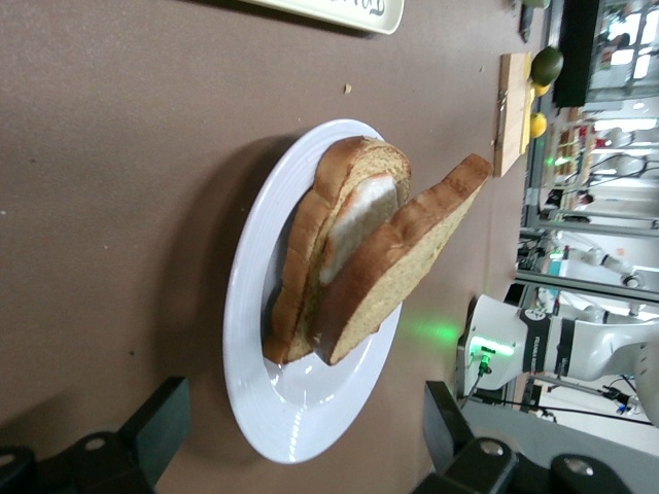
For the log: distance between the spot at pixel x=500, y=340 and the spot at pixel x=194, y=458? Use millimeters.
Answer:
697 millimeters
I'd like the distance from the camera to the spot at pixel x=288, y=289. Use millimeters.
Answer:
236 millimeters
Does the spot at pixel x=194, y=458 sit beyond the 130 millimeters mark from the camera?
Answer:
yes
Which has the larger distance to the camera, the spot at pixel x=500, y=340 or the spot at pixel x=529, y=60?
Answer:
the spot at pixel x=529, y=60
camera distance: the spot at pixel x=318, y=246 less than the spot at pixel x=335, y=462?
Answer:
yes
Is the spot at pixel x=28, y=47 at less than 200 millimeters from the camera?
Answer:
yes
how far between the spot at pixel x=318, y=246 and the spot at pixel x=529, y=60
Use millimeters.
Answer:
991 millimeters
